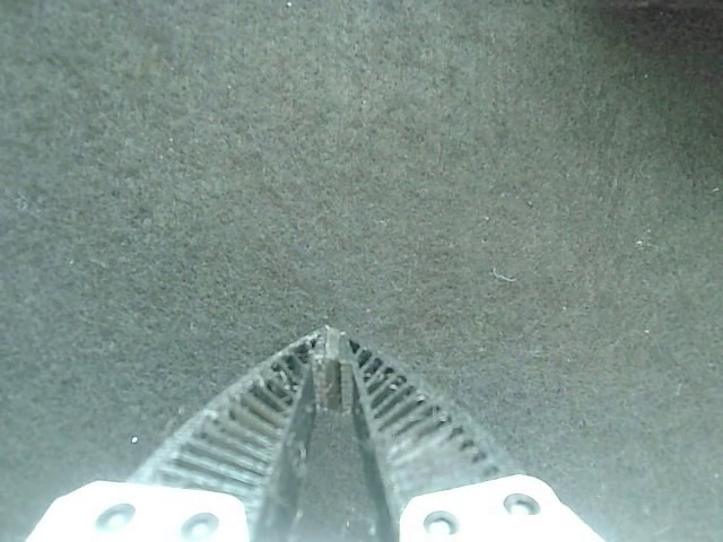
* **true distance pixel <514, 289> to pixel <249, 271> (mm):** 77
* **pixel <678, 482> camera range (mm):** 146
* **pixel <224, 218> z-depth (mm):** 150
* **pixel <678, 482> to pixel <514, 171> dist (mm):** 101
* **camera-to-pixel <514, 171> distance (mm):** 155
